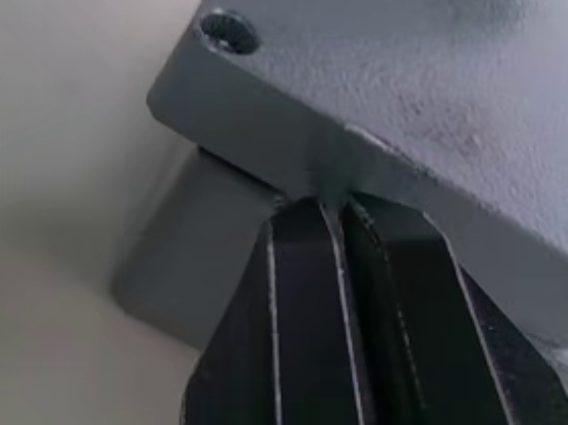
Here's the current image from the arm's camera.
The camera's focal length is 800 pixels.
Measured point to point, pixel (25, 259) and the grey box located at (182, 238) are 0.033 m apart.
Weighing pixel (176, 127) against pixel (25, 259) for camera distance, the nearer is pixel (176, 127).
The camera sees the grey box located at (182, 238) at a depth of 0.121 m.
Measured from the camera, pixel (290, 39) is 0.104 m away.
